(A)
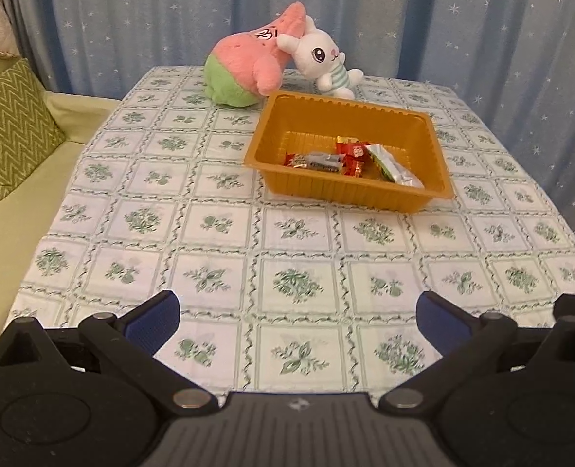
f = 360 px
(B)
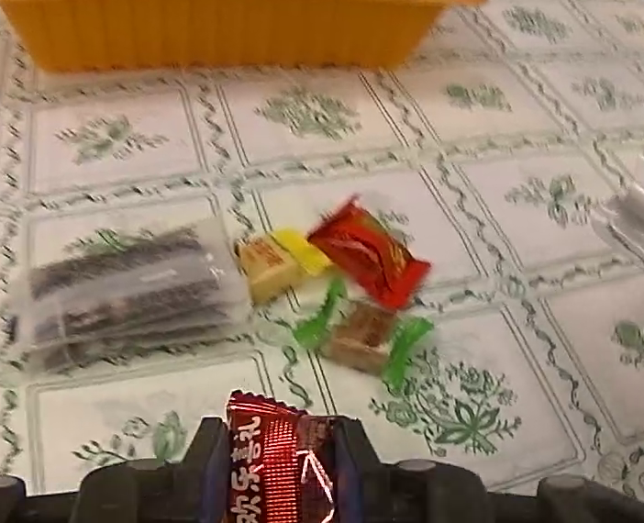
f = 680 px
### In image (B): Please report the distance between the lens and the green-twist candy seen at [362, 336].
236 millimeters or so.

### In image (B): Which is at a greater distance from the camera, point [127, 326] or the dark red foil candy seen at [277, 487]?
I'd go with point [127, 326].

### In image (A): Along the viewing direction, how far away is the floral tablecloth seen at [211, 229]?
Roughly 443 millimeters from the viewpoint.

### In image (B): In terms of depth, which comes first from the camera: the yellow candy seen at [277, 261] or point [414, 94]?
The yellow candy seen at [277, 261], I think.

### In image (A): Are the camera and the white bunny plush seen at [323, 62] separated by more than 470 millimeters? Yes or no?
yes

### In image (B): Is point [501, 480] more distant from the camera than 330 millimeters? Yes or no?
no

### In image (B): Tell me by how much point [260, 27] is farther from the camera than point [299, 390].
Around 108 millimeters deeper.

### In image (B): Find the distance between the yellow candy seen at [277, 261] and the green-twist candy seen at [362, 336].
Straight line: 45 millimeters.

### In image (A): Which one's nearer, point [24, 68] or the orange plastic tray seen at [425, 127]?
The orange plastic tray seen at [425, 127] is in front.

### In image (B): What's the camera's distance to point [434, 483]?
It's about 97 millimeters away.

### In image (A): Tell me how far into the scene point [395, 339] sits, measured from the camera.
Approximately 353 millimeters.

